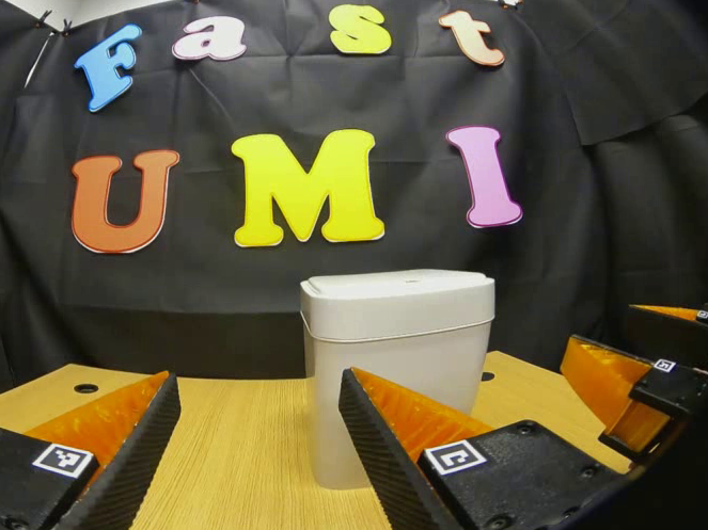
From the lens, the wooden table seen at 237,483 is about 12.2 inches away.
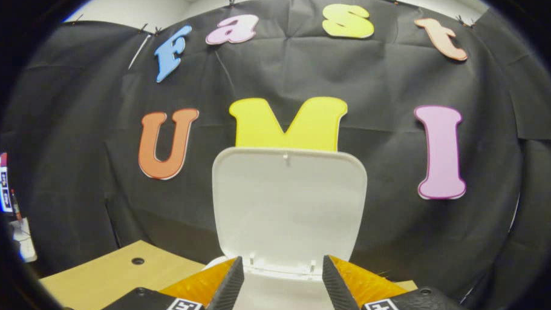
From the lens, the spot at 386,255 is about 17.3 inches away.
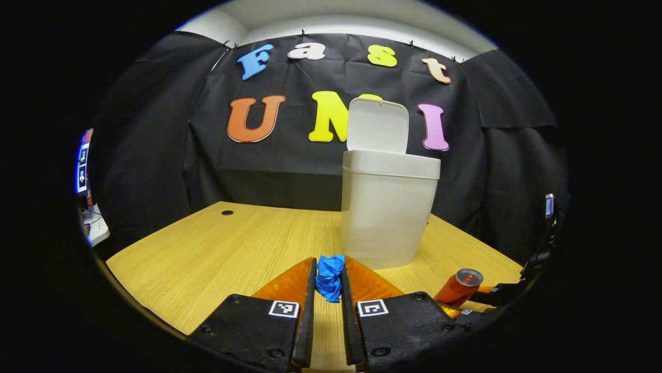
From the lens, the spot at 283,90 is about 25.5 inches away.
